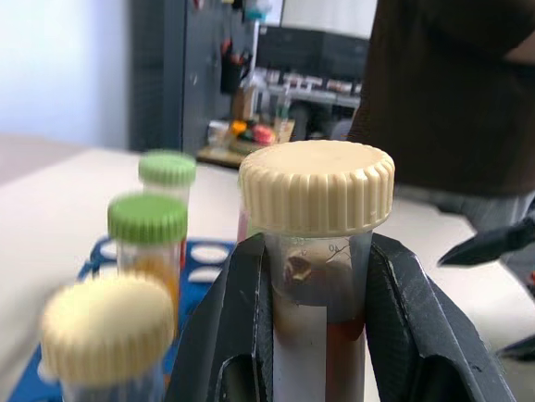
Would the green cap at 143,218 go between two walls 3in apart? Yes or no?
Yes
